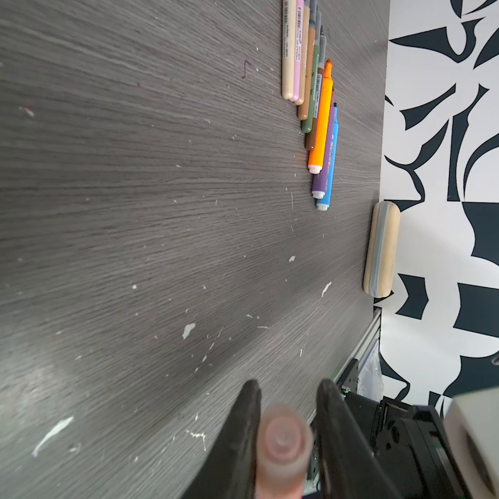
Query: What's the distance from the claw tips to the cap located at (x=281, y=445)?
[A] 1.6 inches [B] 0.8 inches
Result: B
